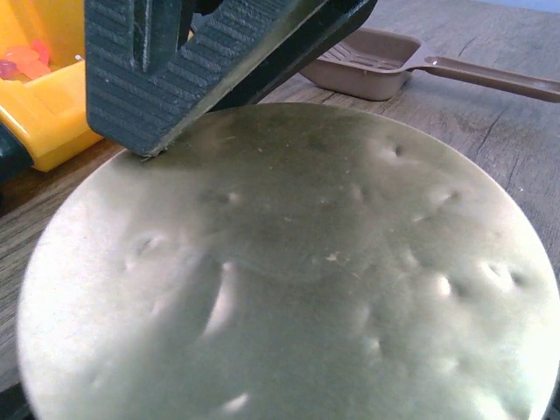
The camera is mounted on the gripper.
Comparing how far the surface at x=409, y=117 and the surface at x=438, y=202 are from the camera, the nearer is the surface at x=438, y=202.
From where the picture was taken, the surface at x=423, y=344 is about 4 cm away.
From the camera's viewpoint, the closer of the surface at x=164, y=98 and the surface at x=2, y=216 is the surface at x=164, y=98.
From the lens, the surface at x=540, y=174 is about 18 cm away.
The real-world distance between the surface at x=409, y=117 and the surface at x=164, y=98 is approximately 19 cm.
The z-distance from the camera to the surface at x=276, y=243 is 5 cm.
